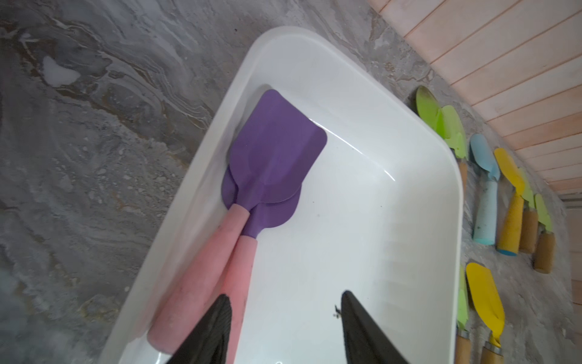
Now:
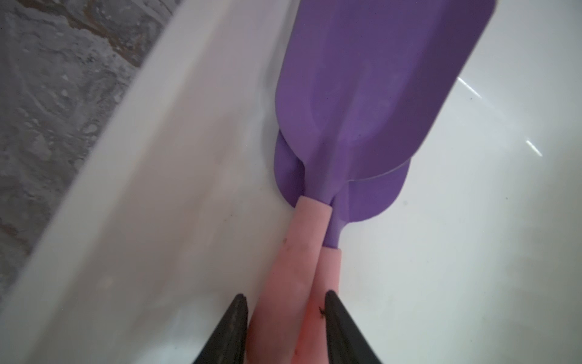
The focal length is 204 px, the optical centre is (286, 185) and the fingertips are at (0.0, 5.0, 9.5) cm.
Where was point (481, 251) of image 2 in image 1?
[365, 240]
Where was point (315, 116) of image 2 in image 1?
[251, 165]
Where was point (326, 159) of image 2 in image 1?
[250, 187]
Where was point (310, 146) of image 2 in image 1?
[244, 180]
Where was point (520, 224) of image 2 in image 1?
[388, 222]
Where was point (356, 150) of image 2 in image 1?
[267, 187]
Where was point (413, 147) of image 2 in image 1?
[297, 188]
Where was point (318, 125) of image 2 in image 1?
[251, 170]
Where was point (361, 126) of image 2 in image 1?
[271, 176]
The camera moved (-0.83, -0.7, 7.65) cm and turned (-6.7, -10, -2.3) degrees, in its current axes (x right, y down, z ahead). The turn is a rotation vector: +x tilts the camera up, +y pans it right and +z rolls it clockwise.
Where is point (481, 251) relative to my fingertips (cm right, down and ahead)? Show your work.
Match in image 1: (365, 240)
Lens distortion: small
Without the rotation = (365, 240) rotated by (6.7, 10, 2.3) degrees = (405, 223)
Shift in x = 405 − 481 = -76 px
Pixels from centre = 405 − 286 = 119 px
Depth = (focal length × move right − pixels from centre × move ahead) ÷ shift = (204 × (-0.83) − 119 × 7.65) ÷ (-76) = (-169.32 − 910.35) ÷ (-76) = -1079.67 ÷ (-76) = 14.2 cm
Right of the camera ≈ 13.7 cm
Down from the camera ≈ 4.3 cm
Offset = (right, down, depth) − fingertips = (13.7, 4.3, 14.2) − (0.0, 5.0, 9.5) = (13.7, -0.7, 4.7) cm
Between the fingers? no
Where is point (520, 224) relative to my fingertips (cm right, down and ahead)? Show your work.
Match in image 1: (388, 222)
Lens distortion: small
Without the rotation = (388, 222) rotated by (6.7, 10, 2.3) degrees = (434, 206)
Shift in x = 434 − 520 = -86 px
Pixels from centre = 434 − 286 = 148 px
Depth = (focal length × move right − pixels from centre × move ahead) ÷ shift = (204 × (-0.83) − 148 × 7.65) ÷ (-86) = (-169.32 − 1132.2) ÷ (-86) = -1301.52 ÷ (-86) = 15.1 cm
Right of the camera ≈ 17.4 cm
Down from the camera ≈ 2.7 cm
Offset = (right, down, depth) − fingertips = (17.4, 2.7, 15.1) − (0.0, 5.0, 9.5) = (17.4, -2.3, 5.6) cm
Between the fingers? no
